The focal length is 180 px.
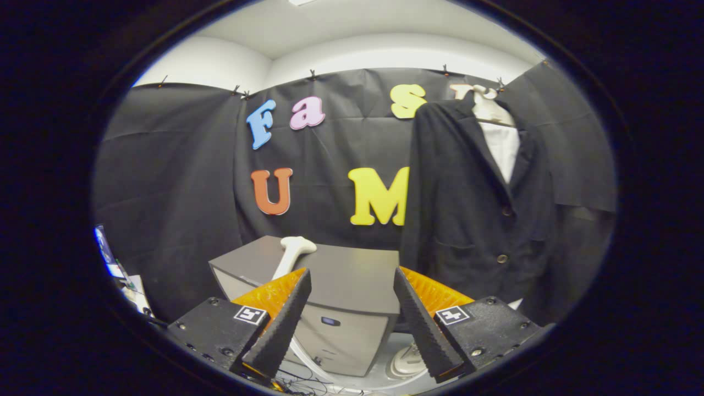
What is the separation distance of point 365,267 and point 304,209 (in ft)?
1.85

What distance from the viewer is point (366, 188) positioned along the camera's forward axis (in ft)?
2.72

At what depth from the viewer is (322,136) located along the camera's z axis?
84.6cm

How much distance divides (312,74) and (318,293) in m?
1.24

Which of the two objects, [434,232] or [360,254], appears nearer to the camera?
[434,232]

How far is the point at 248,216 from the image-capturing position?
3.153 ft

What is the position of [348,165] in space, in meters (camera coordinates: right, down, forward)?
(-0.039, -0.197, 0.832)

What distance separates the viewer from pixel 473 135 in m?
0.28

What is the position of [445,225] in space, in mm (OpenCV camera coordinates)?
(181, 58, 327)

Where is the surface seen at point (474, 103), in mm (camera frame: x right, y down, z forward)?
(303, -287, 305)

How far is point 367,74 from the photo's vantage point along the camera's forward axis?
0.76m

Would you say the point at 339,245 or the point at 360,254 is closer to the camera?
the point at 360,254

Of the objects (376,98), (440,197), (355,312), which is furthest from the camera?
(376,98)

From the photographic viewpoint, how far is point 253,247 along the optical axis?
21.06 inches

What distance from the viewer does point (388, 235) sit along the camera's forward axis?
0.83 m

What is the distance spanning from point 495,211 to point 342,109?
2.819 ft

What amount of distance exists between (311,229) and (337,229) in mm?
149

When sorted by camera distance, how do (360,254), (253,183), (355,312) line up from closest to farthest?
(355,312), (360,254), (253,183)

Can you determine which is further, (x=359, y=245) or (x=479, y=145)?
(x=359, y=245)

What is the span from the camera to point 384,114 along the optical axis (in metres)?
0.77

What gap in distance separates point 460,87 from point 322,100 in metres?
0.80

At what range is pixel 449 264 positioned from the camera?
311 millimetres

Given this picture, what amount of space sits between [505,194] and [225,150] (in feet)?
4.59
